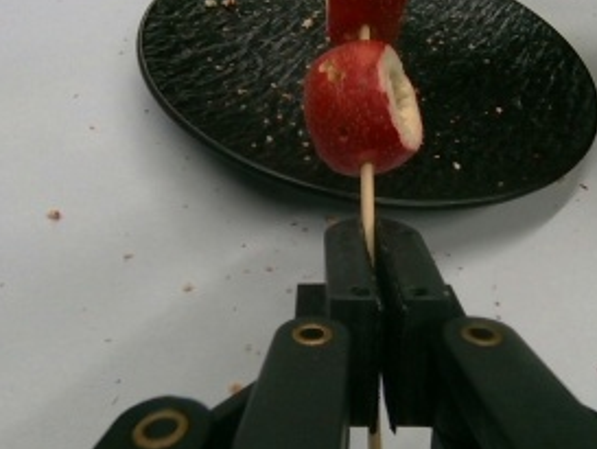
Compare the spot at (x=147, y=114) with the spot at (x=9, y=248): which one is closer to the camera? Use a full sentence.
Answer:
The spot at (x=147, y=114) and the spot at (x=9, y=248) differ in depth, and the closer of them is the spot at (x=9, y=248).
Say the depth of the spot at (x=534, y=358). Give it in inches. Use a full sentence.
Answer:
The z-distance from the camera to the spot at (x=534, y=358) is 2.5 inches.
What distance separates the spot at (x=427, y=373) from the camera? Give it in inches. Use a full sentence.
Answer:
The range from the camera to the spot at (x=427, y=373) is 3.0 inches.
How far is it from the spot at (x=147, y=114) over to the spot at (x=488, y=185)? Give it in inches. Reply in plain English.
Answer:
Straight-line distance, the spot at (x=147, y=114) to the spot at (x=488, y=185): 5.6 inches.
From this vantage point, how far off is the spot at (x=488, y=185)? Give it in inches. Use a full sentence.
Answer:
The distance from the camera to the spot at (x=488, y=185) is 6.6 inches.
